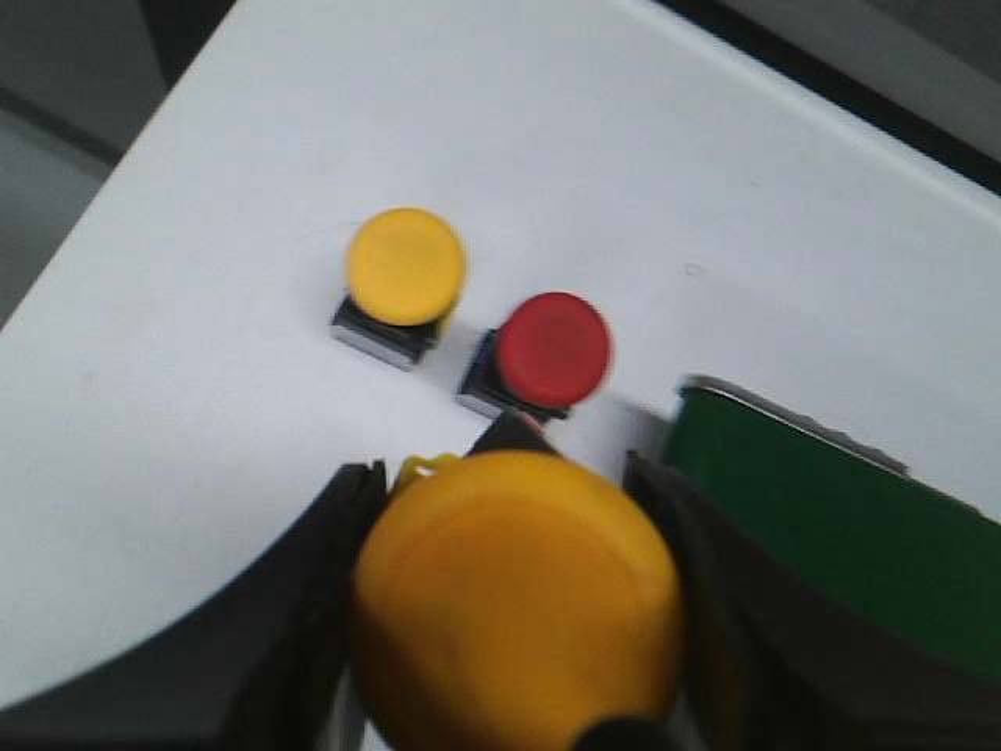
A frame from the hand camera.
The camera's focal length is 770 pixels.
Straight-line distance, the red button located at (554, 343) to the yellow button located at (404, 257): 0.055m.
Side to side, the width of the red button located at (554, 343) is about 0.038m.
For the yellow button located at (404, 257), the width is 0.036m.
